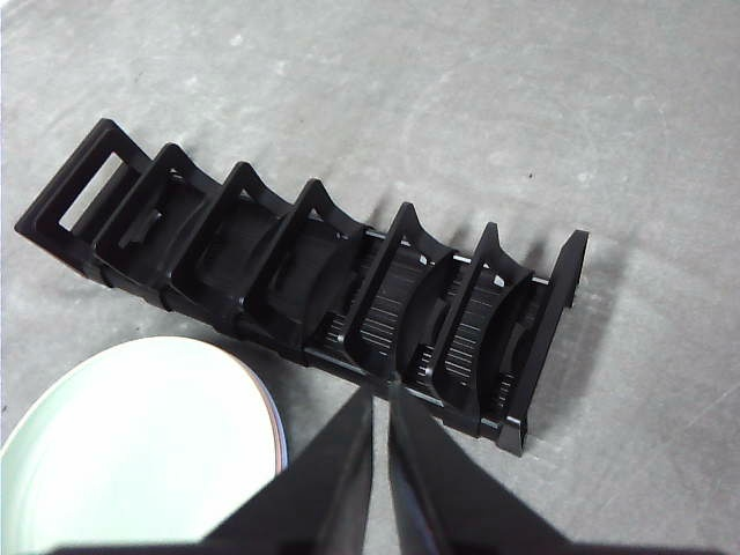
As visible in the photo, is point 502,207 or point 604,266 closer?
point 604,266

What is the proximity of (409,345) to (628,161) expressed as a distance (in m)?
0.224

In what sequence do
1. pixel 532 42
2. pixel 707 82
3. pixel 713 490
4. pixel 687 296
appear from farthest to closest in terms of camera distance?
1. pixel 532 42
2. pixel 707 82
3. pixel 687 296
4. pixel 713 490

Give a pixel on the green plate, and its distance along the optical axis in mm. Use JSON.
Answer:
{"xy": [127, 451], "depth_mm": 372}

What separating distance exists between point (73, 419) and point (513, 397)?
31.5cm

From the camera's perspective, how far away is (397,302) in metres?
0.367

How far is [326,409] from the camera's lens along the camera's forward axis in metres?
0.363

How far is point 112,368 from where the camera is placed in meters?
0.381

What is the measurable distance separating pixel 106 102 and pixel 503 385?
53.0cm

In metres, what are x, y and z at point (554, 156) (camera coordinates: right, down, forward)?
(0.140, -0.095, 0.419)

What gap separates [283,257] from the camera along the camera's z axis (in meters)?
0.391

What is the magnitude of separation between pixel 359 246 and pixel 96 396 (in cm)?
22.1

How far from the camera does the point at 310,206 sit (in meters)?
0.376

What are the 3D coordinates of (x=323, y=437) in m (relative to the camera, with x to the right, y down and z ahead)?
(-0.010, 0.029, 0.094)

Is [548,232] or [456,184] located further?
[456,184]

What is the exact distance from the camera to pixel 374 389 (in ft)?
1.144

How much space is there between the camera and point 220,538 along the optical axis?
0.068 metres

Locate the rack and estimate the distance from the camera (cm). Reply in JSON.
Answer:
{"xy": [312, 289], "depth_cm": 37.7}

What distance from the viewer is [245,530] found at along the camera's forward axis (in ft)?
0.226
